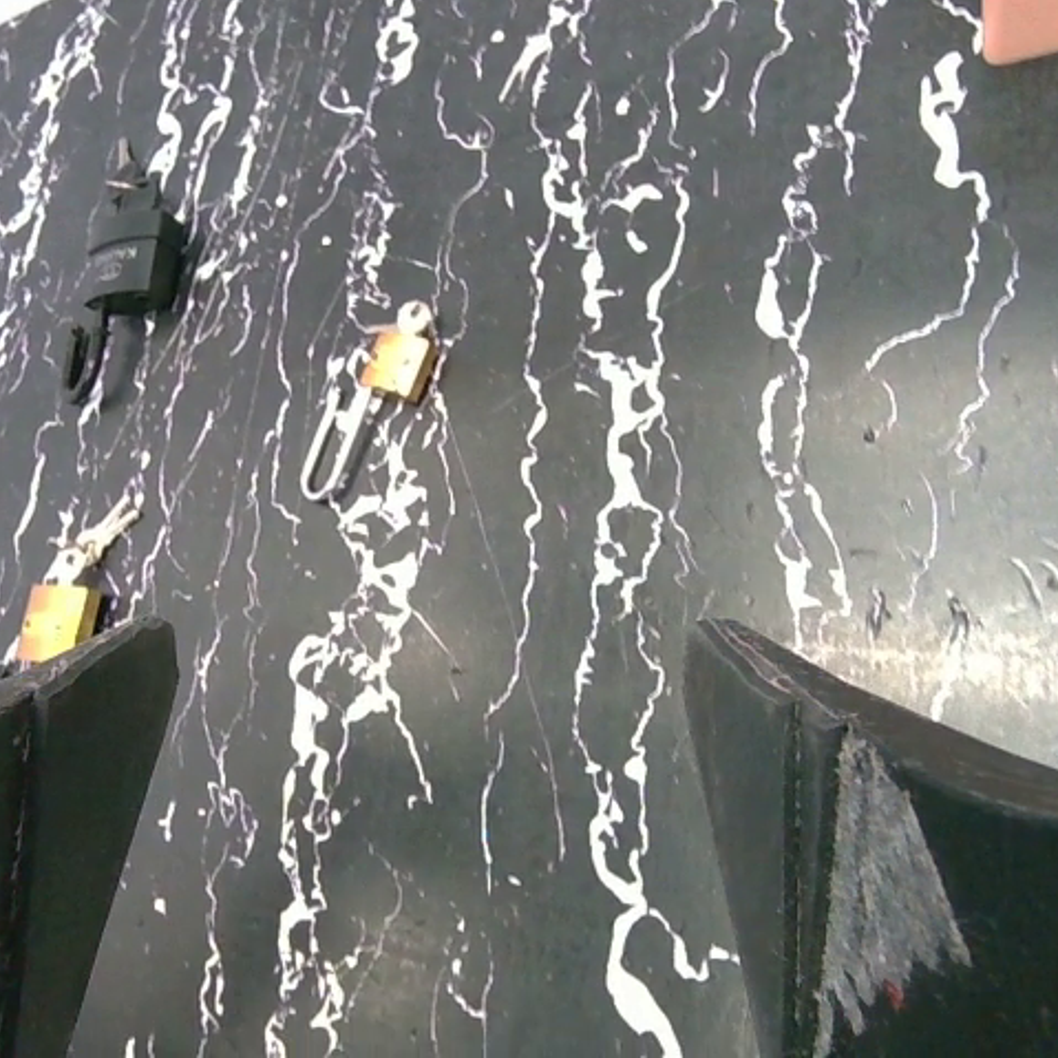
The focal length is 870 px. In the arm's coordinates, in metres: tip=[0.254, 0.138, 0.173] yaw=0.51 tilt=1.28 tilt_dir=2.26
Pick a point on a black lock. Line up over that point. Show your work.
Black lock: pixel (135, 239)
Where the gripper would land: (695, 732)
Offset right in the image ≈ -0.270 m
Offset up in the image ≈ 0.278 m
Image right, in the arm's axes = (cos(yaw), sin(yaw)) = (cos(0.51), sin(0.51)) = (0.873, 0.488)
Image up, in the arm's axes = (-sin(yaw), cos(yaw)) = (-0.488, 0.873)
Move = offset right × image right + offset up × image up = -0.270 × (0.873, 0.488) + 0.278 × (-0.488, 0.873) = (-0.371, 0.111) m
Goal = tip + move = (0.254, 0.138) + (-0.371, 0.111) = (-0.117, 0.249) m
Length of the move = √((-0.371)² + 0.111²) = 0.387 m
Lined up already (within 0.02 m)? 0.387 ≥ 0.02, so no
